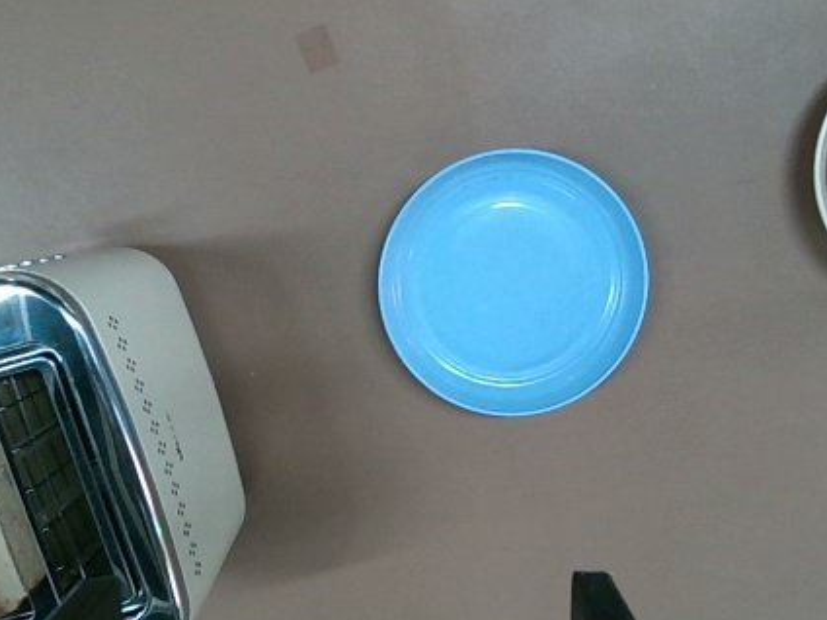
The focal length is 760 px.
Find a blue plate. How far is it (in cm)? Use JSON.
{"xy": [513, 279], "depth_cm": 56.9}
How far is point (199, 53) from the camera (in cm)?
55.3
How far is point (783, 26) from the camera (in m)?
0.549
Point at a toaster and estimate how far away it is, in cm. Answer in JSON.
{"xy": [67, 361], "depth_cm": 40.6}
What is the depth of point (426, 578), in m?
0.616
